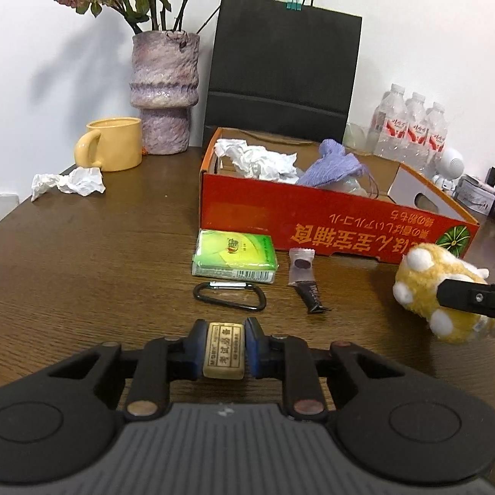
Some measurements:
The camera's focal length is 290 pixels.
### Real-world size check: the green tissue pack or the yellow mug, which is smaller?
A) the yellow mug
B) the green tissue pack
B

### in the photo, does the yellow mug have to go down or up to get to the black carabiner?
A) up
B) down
B

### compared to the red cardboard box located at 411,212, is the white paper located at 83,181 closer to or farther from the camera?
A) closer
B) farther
B

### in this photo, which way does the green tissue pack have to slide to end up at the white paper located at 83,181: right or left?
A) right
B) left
B

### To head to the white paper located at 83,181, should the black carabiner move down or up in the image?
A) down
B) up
B

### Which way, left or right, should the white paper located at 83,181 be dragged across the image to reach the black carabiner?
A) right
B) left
A

